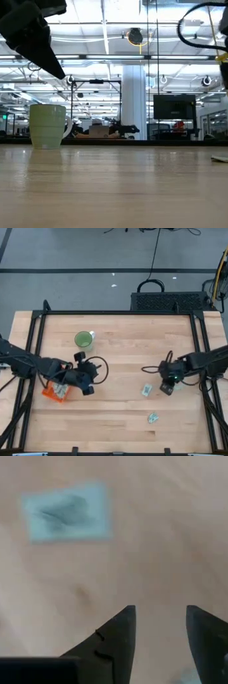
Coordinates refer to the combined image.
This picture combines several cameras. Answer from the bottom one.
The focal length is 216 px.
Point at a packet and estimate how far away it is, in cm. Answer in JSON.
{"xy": [67, 512], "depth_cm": 14.7}
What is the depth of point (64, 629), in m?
0.162
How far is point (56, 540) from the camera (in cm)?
15.2
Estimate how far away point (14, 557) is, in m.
0.164
